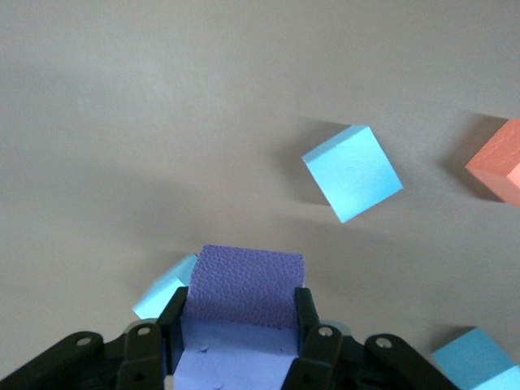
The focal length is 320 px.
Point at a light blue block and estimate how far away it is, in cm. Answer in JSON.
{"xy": [354, 175], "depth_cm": 26.7}
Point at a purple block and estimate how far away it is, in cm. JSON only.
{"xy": [240, 284], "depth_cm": 15.5}
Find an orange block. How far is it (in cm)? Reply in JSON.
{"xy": [496, 166], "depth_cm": 28.0}
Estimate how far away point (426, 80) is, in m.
0.302
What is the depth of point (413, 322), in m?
0.362
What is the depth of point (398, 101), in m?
0.307
